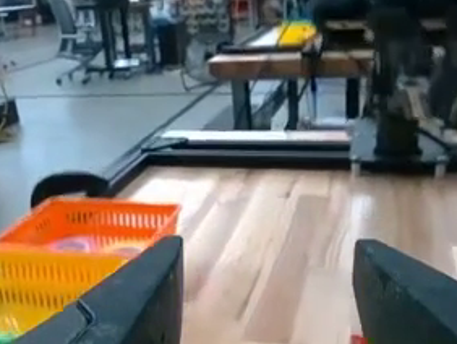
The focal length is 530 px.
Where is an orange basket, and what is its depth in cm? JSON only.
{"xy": [109, 223], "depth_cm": 55.0}
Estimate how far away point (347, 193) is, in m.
0.662
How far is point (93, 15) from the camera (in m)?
5.522
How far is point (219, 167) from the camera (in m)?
0.788
